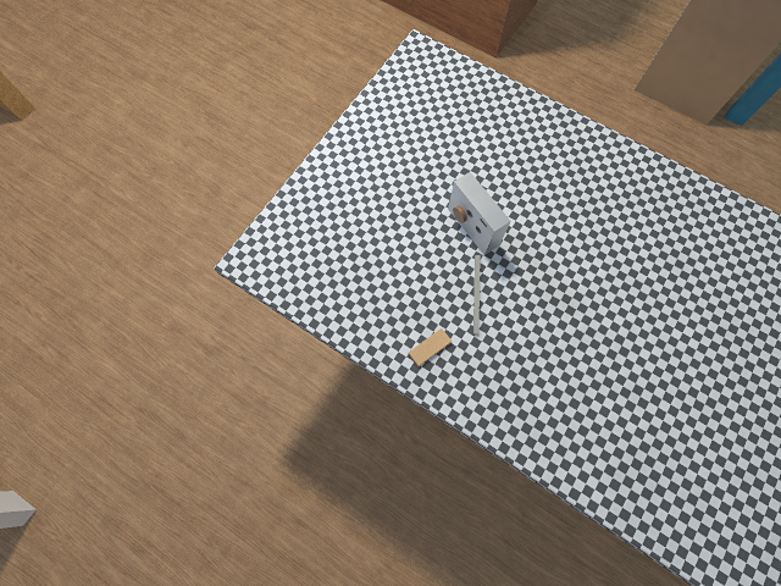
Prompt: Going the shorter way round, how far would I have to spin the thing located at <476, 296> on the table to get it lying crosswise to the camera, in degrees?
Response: 86 degrees

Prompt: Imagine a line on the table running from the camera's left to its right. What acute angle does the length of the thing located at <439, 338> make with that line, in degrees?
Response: 37 degrees

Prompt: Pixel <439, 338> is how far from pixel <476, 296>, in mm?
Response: 115 millimetres

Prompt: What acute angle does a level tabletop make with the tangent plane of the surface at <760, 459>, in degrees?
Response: 0 degrees

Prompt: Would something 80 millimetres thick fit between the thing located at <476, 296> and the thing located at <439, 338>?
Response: no

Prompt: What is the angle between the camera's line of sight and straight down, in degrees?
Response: 20 degrees

